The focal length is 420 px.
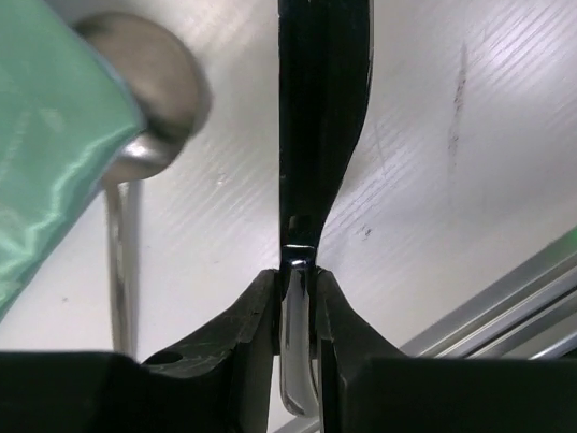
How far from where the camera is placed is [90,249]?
0.594 ft

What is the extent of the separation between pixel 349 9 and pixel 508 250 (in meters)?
0.12

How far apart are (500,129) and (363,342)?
10.1cm

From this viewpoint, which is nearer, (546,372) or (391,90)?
(546,372)

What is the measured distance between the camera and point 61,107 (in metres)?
0.13

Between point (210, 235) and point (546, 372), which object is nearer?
point (546, 372)

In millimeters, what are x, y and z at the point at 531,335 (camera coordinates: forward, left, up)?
(193, -116, -57)

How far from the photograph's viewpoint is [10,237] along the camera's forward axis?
0.563 ft

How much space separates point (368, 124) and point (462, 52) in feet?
0.12

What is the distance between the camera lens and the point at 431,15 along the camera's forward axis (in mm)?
128

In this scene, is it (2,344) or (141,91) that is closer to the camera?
(141,91)

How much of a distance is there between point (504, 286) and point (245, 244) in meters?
0.11

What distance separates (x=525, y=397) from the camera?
0.098ft

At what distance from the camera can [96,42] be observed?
0.13 metres

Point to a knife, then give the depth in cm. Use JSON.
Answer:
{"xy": [323, 102], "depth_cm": 11.0}

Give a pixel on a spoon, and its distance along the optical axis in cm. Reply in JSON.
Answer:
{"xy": [143, 91], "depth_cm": 13.6}

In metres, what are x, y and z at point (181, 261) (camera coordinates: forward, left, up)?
(0.181, 0.045, -0.019)

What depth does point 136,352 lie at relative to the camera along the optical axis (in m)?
0.21

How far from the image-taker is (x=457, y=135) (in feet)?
0.48
